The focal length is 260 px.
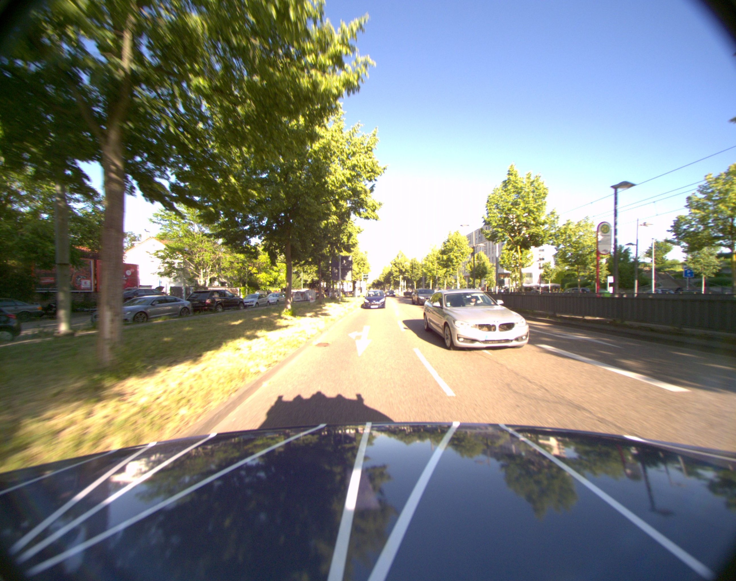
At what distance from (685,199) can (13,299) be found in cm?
4180

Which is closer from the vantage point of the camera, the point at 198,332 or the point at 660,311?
the point at 660,311

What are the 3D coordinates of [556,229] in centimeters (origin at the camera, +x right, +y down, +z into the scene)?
(893, -306, 1236)

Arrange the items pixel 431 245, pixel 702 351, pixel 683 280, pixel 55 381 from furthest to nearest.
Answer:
pixel 683 280 → pixel 431 245 → pixel 702 351 → pixel 55 381

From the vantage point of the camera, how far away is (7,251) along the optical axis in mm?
14059

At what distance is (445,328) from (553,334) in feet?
13.6

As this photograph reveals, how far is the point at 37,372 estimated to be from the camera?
4653mm

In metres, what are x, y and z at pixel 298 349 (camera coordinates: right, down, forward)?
(-1.89, 1.50, 6.84)

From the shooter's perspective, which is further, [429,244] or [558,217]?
[429,244]

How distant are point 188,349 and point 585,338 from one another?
11307 mm

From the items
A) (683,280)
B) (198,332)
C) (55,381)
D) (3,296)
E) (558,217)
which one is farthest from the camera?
(683,280)

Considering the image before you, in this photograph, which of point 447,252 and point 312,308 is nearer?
point 312,308

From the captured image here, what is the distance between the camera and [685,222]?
48.1ft

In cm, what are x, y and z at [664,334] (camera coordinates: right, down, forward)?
(781, 108, 685)

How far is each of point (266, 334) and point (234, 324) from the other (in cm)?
283

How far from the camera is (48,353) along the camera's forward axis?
18.6 feet

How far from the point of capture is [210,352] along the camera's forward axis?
628 centimetres

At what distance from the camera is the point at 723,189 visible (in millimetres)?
13235

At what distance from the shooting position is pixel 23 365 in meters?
5.00

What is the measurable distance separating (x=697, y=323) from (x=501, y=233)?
9.30 meters

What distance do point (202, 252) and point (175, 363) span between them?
38829 millimetres

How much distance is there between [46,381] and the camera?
428 centimetres

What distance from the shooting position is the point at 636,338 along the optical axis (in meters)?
6.90
